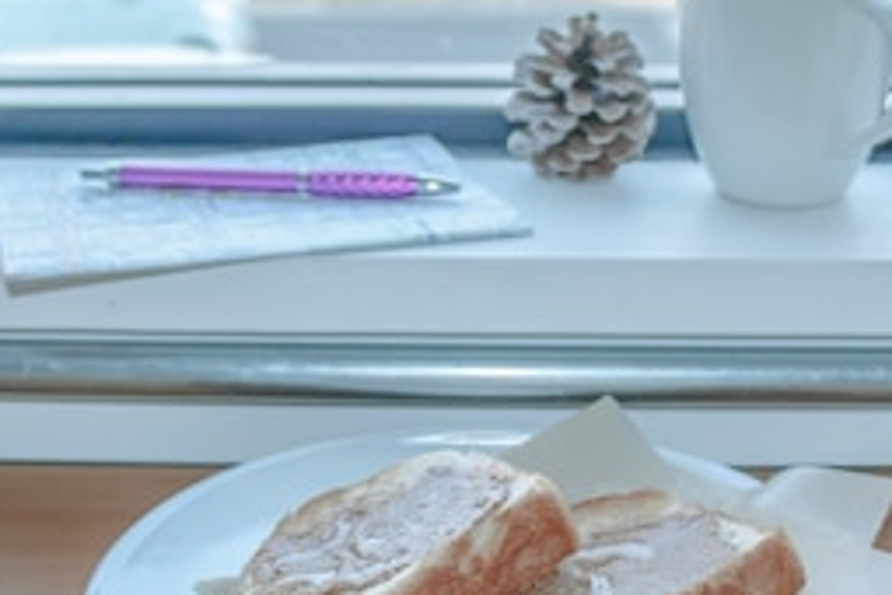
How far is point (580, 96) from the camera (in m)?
0.990
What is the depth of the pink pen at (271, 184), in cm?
96.1
